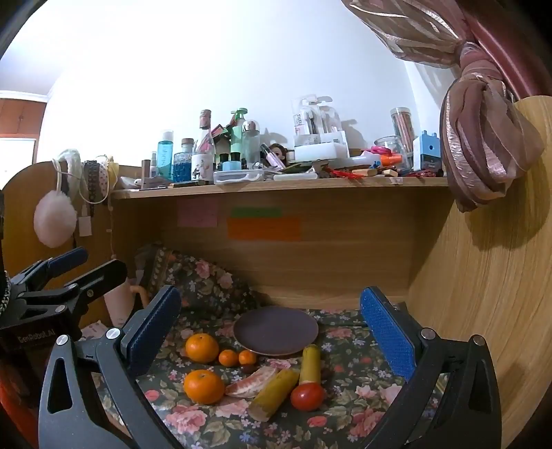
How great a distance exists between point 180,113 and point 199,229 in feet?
1.310

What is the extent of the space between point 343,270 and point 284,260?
0.164m

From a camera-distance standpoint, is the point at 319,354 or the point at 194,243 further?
the point at 194,243

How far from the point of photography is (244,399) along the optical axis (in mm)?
260

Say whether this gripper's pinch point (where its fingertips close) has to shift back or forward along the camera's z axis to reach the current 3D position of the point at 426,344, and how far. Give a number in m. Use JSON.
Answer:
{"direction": "back", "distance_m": 0.076}

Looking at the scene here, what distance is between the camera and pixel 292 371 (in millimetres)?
296

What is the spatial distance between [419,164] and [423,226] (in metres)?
0.168

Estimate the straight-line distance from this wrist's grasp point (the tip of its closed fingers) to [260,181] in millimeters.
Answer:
237

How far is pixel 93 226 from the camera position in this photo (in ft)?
1.261

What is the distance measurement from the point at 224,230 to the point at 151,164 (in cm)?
27.2

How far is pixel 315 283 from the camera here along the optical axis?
1.843 ft

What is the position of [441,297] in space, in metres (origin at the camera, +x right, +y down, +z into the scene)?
(0.335, 0.134, 0.303)

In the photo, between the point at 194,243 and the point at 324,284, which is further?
the point at 194,243

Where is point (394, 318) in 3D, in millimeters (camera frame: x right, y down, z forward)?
(53, 38, 74)

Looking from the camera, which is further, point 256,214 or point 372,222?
point 256,214

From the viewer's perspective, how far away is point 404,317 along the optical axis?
73 mm

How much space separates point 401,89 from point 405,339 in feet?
2.166

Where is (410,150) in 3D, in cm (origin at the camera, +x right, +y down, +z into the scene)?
(30.6, -17.1, 37.1)

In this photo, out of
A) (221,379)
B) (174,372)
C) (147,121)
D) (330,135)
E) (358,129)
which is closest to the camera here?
(221,379)

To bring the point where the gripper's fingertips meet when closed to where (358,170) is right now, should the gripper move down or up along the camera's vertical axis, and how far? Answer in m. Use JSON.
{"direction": "up", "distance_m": 0.131}

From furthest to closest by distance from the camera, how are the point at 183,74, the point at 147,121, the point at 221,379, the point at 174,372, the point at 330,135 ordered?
the point at 147,121
the point at 183,74
the point at 330,135
the point at 174,372
the point at 221,379

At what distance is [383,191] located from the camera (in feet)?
1.586

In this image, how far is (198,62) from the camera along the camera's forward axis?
0.555 m

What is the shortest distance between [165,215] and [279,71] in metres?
0.577

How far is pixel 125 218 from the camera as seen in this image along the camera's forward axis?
50.0 cm

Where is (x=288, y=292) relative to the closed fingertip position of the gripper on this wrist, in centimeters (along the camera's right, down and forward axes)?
(5.1, 14.3, 45.4)

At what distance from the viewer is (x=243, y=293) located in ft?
1.864
